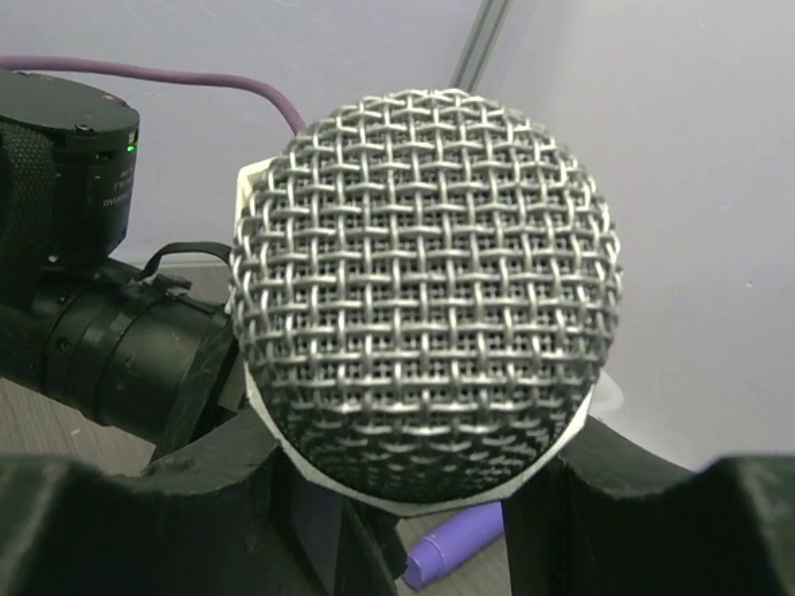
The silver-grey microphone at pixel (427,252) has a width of 5.3 centimeters.
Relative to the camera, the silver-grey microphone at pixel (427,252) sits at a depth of 7.7 centimeters.
